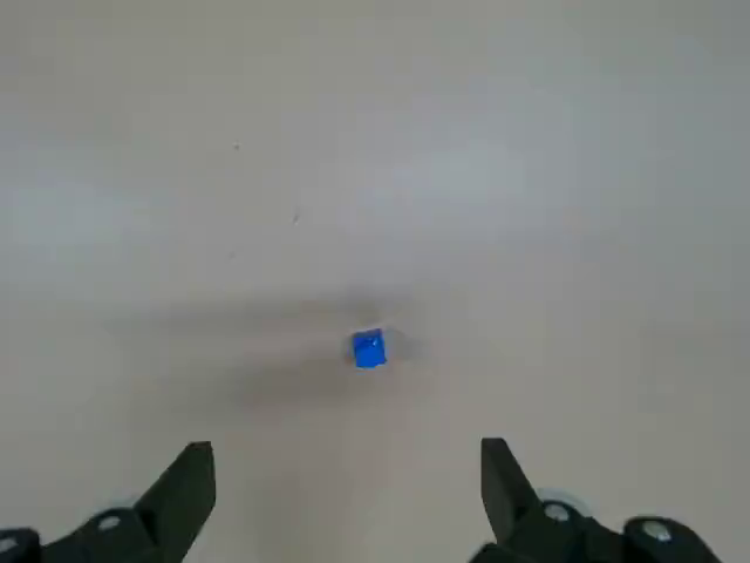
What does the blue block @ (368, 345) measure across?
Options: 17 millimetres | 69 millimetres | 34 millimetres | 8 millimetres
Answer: 34 millimetres
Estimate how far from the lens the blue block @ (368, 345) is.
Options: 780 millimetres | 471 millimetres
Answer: 471 millimetres
